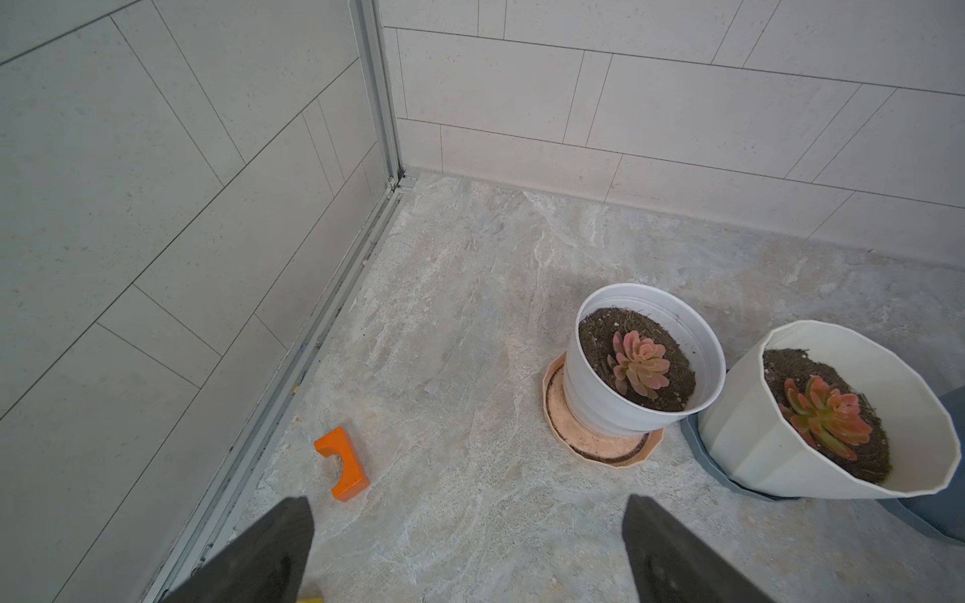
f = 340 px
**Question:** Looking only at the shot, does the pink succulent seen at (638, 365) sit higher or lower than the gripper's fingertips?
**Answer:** The pink succulent seen at (638, 365) is higher in the shot.

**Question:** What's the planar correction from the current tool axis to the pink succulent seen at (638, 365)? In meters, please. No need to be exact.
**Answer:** The in-plane displacement from the gripper axis to the pink succulent seen at (638, 365) amounts to 0.16 m to the right and 0.09 m down.

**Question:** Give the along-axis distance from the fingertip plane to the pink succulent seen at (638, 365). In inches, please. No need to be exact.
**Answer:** 8 in more.

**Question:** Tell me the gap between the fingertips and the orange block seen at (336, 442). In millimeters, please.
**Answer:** The fingertips are 285 mm from the orange block seen at (336, 442).

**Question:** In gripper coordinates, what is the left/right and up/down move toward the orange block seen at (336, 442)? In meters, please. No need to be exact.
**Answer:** Aligning the claw with the orange block seen at (336, 442) in the gripper's own frame takes 0.13 m to the left and 0.17 m down.

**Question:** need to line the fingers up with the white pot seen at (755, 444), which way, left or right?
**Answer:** Looks like right.

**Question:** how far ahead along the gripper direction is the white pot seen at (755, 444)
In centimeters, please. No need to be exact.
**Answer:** Something like 15 cm.

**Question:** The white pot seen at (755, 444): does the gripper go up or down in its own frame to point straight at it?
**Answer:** To aim directly at the white pot seen at (755, 444), the end effector must shift, in its own frame, down.

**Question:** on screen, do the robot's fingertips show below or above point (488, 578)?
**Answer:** The robot's fingertips appear above point (488, 578) in the photo.

